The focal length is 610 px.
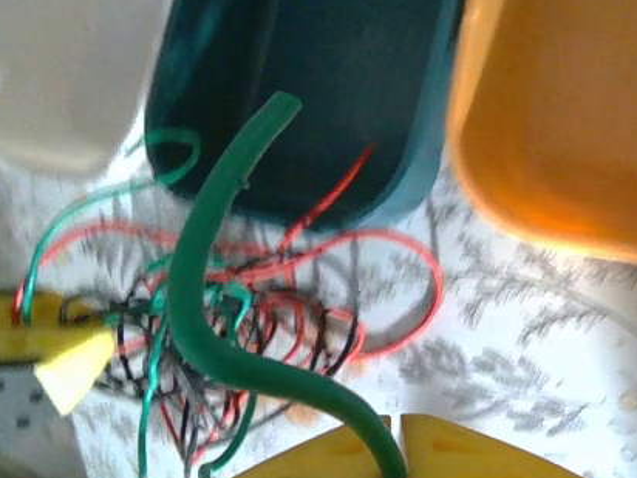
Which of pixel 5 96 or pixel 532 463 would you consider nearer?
pixel 532 463

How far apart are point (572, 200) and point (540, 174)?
0.021 meters

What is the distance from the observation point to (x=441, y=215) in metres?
0.315

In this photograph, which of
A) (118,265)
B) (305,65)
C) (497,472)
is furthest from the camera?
(118,265)

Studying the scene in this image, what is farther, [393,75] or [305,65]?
[305,65]

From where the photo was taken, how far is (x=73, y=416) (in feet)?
1.449

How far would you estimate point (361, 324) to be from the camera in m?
0.333

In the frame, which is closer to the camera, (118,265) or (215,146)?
(215,146)

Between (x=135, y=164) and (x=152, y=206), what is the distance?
0.034m

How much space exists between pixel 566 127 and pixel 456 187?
63 millimetres

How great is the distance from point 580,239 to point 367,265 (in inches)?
5.44

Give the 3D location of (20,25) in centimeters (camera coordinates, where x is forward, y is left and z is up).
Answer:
(44.2, 20.8, 15.1)

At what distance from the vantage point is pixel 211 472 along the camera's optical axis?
1.207 feet

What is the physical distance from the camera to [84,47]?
47.4 centimetres

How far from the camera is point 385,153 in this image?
0.332 metres

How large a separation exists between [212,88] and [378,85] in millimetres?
100

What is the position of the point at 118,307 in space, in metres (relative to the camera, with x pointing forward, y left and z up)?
(0.310, 0.097, -0.033)

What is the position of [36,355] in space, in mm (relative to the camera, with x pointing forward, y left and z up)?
(280, 122, -50)

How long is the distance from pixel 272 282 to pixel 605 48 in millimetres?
220

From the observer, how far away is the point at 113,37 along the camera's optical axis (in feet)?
1.504

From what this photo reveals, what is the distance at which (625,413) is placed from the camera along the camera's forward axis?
0.260 metres

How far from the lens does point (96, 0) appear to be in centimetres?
47.2

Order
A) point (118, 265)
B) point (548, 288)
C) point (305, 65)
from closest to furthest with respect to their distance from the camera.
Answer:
point (548, 288), point (305, 65), point (118, 265)
